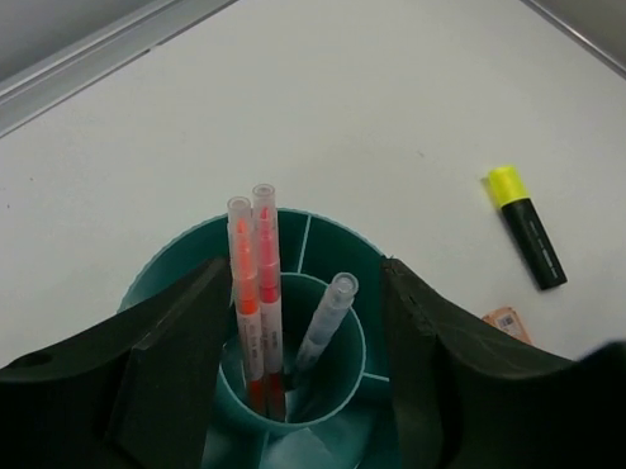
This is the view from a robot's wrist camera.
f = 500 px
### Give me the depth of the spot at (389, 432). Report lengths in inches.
The spot at (389, 432) sits about 10.0 inches away.

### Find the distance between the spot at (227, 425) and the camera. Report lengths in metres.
About 0.240 metres from the camera.

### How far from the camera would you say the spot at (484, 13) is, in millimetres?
The spot at (484, 13) sits about 518 millimetres away.

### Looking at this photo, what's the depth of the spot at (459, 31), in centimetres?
Somewhere near 49.5 centimetres.

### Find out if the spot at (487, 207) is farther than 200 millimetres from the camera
yes

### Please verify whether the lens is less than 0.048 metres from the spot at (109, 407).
no

